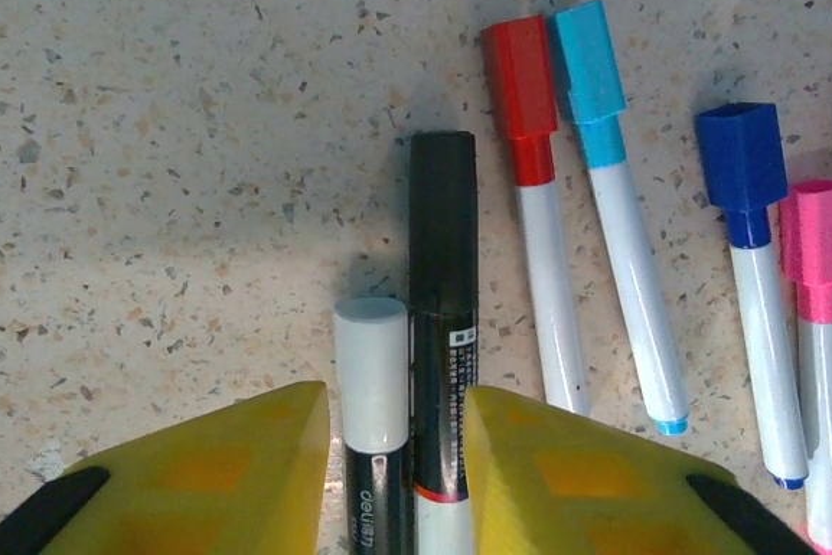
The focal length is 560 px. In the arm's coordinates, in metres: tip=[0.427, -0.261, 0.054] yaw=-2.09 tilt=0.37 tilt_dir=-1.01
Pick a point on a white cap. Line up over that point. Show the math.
White cap: at (371, 361)
Spot straight below the gripper: (373, 351)
Offset right in the image ≈ -0.001 m
Offset up in the image ≈ -0.002 m
Image right, in the arm's axes = (cos(yaw), sin(yaw)) = (cos(-2.09), sin(-2.09)) = (-0.496, -0.868)
Image up, in the arm's axes = (-sin(yaw), cos(yaw)) = (0.868, -0.496)
Move = offset right * image right + offset up * image up = -0.001 * (-0.496, -0.868) + (-0.002) * (0.868, -0.496) = (-0.001, 0.002) m
Target = tip + move = (0.427, -0.261) + (-0.001, 0.002) = (0.426, -0.259) m
Length of the move = sqrt((-0.001)^2 + 0.002^2) = 0.002 m
Lined up already (within 0.02 m)? 0.002 < 0.02, so yes
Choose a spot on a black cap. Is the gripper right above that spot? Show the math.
Black cap: at (441, 209)
Spot straight below the gripper: (373, 351)
Offset right in the image ≈ 0.014 m
Offset up in the image ≈ 0.030 m
Image right, in the arm's axes = (cos(yaw), sin(yaw)) = (cos(-2.09), sin(-2.09)) = (-0.496, -0.868)
Image up, in the arm's axes = (-sin(yaw), cos(yaw)) = (0.868, -0.496)
Move = offset right * image right + offset up * image up = 0.014 * (-0.496, -0.868) + 0.030 * (0.868, -0.496) = (0.019, -0.027) m
Target = tip + move = (0.427, -0.261) + (0.019, -0.027) = (0.446, -0.288) m
Length of the move = sqrt(0.019^2 + (-0.027)^2) = 0.033 m
Lined up (within 0.02 m)? 0.033 >= 0.02, so no
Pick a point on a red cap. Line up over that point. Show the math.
Red cap: at (521, 94)
Spot straight below the gripper: (373, 351)
Offset right in the image ≈ 0.030 m
Offset up in the image ≈ 0.054 m
Image right, in the arm's axes = (cos(yaw), sin(yaw)) = (cos(-2.09), sin(-2.09)) = (-0.496, -0.868)
Image up, in the arm's axes = (-sin(yaw), cos(yaw)) = (0.868, -0.496)
Move = offset right * image right + offset up * image up = 0.030 * (-0.496, -0.868) + 0.054 * (0.868, -0.496) = (0.032, -0.053) m
Target = tip + move = (0.427, -0.261) + (0.032, -0.053) = (0.459, -0.314) m
Length of the move = sqrt(0.032^2 + (-0.053)^2) = 0.062 m
Lined up already (within 0.02 m)? 0.062 >= 0.02, so no
